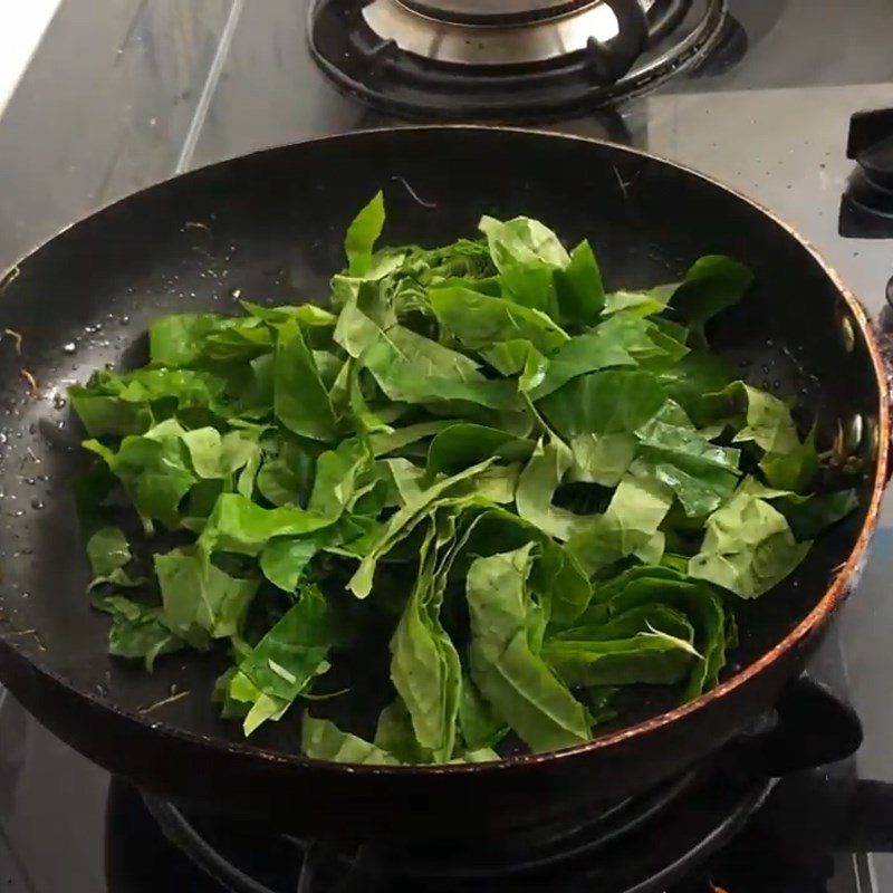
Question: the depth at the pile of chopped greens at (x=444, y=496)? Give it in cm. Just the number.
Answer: 49.5

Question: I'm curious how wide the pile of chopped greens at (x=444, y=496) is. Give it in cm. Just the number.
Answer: 21.5

